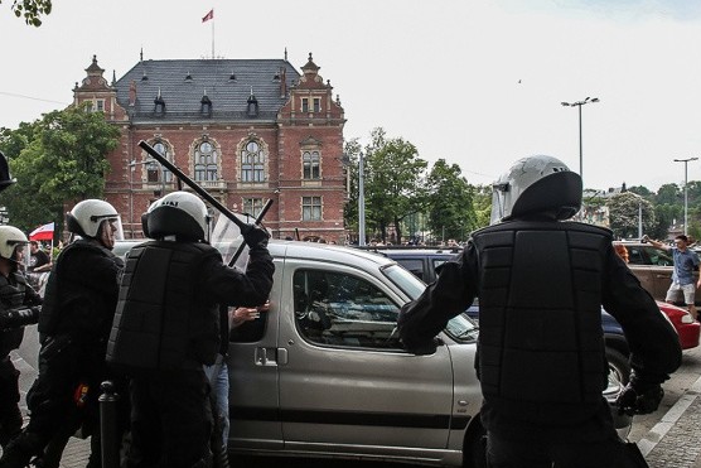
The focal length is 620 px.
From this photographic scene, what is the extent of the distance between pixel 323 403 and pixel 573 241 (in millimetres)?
2489

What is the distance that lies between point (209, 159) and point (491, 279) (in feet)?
178

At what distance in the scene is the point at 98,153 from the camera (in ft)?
167

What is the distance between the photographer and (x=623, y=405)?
2.97 metres

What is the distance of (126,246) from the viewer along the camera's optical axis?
5.77 m

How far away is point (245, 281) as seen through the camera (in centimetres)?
332

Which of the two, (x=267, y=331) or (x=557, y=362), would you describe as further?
(x=267, y=331)

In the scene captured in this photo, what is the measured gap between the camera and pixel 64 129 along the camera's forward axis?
50376 millimetres

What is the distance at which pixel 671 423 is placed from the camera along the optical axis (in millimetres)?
6434

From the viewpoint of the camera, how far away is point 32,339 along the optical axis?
36.7 ft

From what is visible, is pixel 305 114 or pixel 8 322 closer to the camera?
pixel 8 322

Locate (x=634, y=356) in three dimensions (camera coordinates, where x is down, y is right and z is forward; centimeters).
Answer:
(56, 129, 289)

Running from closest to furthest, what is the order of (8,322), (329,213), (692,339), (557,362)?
(557,362), (8,322), (692,339), (329,213)

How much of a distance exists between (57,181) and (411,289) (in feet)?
166

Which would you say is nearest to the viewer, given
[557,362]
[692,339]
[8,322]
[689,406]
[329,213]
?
[557,362]

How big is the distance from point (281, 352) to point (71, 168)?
50.6 metres

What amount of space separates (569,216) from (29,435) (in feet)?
11.4

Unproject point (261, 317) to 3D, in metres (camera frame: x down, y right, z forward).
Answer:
(0.64, -0.68, 4.71)

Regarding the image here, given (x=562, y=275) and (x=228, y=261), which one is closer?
(x=562, y=275)

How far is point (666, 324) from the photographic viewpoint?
9.11ft

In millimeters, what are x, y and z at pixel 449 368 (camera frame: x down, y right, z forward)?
(964, 700, 4450)

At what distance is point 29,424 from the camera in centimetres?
391

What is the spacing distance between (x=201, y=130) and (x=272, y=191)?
27.1ft
